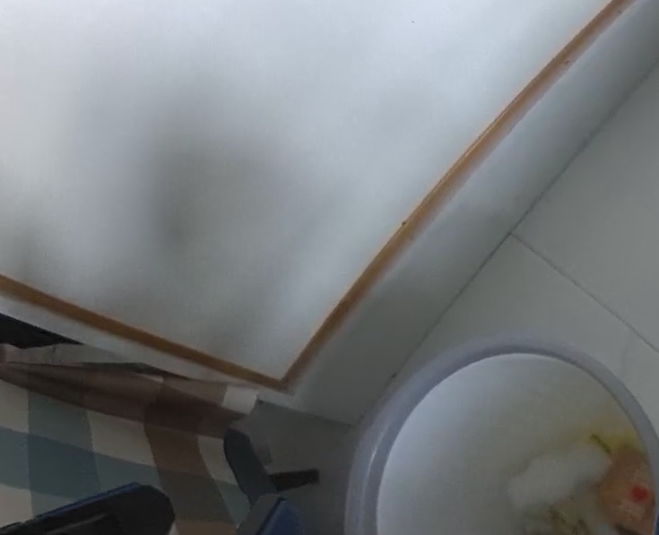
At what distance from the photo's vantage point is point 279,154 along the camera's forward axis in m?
0.453

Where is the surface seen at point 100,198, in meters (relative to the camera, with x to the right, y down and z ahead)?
(-0.181, -0.058, 0.406)

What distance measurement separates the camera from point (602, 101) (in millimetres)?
547

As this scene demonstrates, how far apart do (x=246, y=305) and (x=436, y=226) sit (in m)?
0.203

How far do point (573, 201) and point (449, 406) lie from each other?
0.334 meters

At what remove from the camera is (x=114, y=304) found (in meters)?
0.455

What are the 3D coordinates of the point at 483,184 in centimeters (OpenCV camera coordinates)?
(15.3, -8.7, 54.4)

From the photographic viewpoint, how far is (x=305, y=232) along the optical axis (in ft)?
1.656

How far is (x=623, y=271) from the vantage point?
0.488 metres

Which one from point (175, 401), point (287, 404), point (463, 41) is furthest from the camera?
point (287, 404)

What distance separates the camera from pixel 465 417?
354mm

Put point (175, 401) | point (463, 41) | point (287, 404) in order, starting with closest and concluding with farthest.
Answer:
point (463, 41), point (175, 401), point (287, 404)

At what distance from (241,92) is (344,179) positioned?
129mm

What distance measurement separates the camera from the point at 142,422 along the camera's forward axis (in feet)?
1.683

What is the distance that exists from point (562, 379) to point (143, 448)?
373mm

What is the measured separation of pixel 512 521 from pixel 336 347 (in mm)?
254

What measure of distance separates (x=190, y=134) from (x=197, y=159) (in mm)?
22

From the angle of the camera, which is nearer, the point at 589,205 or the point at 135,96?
the point at 135,96

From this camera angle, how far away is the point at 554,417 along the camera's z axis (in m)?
0.407

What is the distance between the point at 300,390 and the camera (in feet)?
1.938

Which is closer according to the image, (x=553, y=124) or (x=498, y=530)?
(x=498, y=530)

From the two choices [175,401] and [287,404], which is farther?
[287,404]

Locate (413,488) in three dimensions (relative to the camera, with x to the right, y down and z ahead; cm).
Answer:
(5.3, 14.9, 35.0)
